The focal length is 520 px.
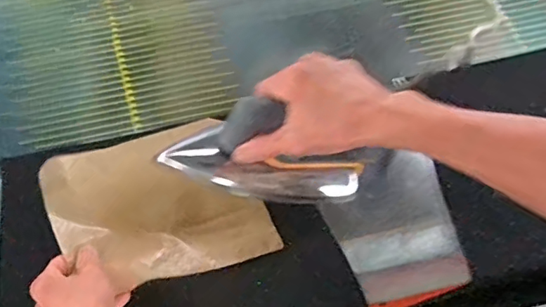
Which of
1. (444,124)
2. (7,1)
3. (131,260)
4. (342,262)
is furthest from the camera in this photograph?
(7,1)

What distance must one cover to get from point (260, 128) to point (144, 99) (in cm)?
22.6

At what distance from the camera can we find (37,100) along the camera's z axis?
0.616 metres

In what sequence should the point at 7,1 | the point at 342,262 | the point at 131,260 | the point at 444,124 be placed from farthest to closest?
the point at 7,1 > the point at 342,262 > the point at 131,260 > the point at 444,124

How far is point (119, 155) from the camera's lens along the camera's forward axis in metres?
0.592

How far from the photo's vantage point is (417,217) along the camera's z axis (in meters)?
0.632

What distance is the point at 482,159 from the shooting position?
42.5 centimetres

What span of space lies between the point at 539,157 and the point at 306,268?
25.3 centimetres

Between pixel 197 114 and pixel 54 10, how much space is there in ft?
0.851

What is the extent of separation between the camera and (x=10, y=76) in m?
0.627

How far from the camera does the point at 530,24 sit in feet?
2.620

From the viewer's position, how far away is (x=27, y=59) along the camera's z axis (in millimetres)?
644

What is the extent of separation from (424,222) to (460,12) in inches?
12.36

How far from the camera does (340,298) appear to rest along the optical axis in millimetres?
576

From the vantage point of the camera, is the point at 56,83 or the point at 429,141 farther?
the point at 56,83

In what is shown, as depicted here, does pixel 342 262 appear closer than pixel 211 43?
Yes

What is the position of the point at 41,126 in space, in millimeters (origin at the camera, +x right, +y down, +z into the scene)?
(-283, -36, 600)

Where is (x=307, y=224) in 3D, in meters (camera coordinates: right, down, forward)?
(0.035, 0.080, 0.591)

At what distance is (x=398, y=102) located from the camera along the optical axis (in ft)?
1.450

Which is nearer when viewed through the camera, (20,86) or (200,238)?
(200,238)

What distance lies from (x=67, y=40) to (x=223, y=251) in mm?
356

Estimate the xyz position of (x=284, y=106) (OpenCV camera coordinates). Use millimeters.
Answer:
(6, -39, 460)

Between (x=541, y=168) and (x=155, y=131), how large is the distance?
38.7 centimetres
